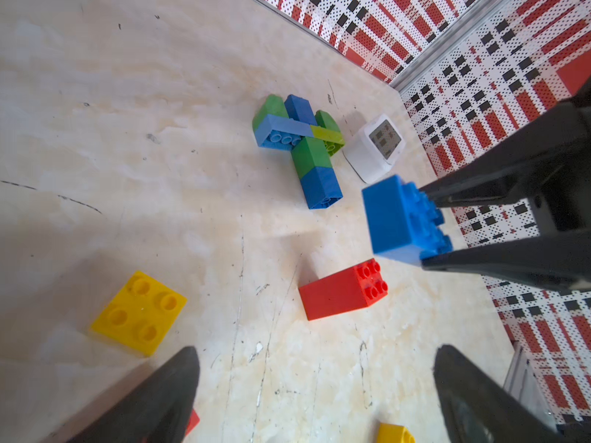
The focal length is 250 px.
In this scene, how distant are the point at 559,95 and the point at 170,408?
797 mm

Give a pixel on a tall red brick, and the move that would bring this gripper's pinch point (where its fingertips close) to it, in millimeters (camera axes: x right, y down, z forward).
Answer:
[341,293], offset (31, 7, 114)

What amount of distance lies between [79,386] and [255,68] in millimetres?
349

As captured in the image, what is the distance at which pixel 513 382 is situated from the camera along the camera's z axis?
18.05 inches

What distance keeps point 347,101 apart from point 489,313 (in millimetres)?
534

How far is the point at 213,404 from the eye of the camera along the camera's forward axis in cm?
17.7

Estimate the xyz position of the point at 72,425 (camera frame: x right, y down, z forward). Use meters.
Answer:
(-0.114, 0.099, 0.140)

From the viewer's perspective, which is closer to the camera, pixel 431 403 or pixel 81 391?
pixel 81 391

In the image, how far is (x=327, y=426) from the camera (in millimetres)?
217

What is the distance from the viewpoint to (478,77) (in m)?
0.60

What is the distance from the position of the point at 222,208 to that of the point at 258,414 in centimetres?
15.8

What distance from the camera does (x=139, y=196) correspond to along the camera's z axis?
0.20 meters

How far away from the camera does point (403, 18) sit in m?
0.58

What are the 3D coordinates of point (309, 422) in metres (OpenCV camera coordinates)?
(0.013, 0.157, 0.209)

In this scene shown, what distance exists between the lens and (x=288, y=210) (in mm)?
284

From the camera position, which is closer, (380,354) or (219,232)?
(219,232)

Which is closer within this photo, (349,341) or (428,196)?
(428,196)

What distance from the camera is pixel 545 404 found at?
1.706ft
